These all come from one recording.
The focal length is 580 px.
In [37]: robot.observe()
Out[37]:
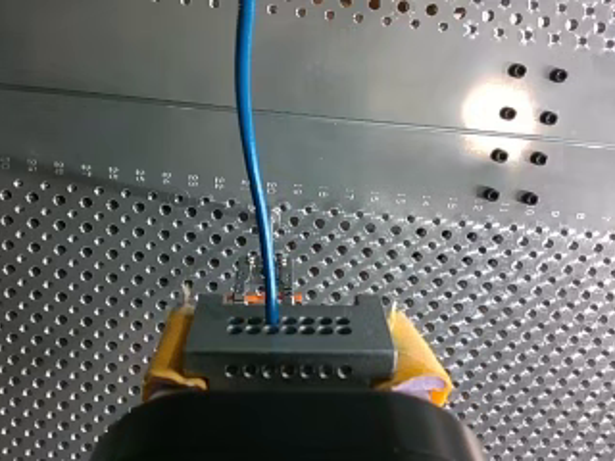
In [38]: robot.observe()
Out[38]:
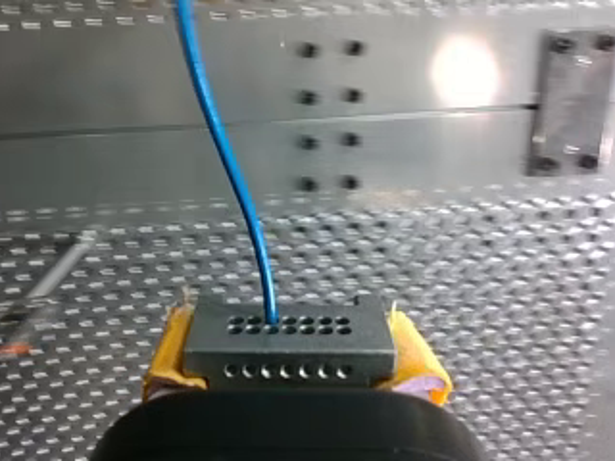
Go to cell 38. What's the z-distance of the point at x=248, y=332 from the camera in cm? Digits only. 11.2
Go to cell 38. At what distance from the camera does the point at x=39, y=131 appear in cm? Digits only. 38.7
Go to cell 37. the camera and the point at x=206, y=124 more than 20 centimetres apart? Yep.
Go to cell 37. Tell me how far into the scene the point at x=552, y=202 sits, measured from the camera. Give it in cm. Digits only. 45.6
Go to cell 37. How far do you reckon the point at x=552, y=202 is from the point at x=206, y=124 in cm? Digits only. 27.0
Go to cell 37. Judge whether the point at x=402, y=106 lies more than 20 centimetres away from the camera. Yep.
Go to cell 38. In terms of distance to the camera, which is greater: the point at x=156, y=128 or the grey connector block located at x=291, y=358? point at x=156, y=128
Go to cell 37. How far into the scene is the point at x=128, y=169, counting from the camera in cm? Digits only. 43.1
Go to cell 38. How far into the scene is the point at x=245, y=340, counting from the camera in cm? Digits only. 10.9
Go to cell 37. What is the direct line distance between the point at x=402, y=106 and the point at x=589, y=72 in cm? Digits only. 13.4
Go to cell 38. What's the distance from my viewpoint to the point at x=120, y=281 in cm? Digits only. 42.1
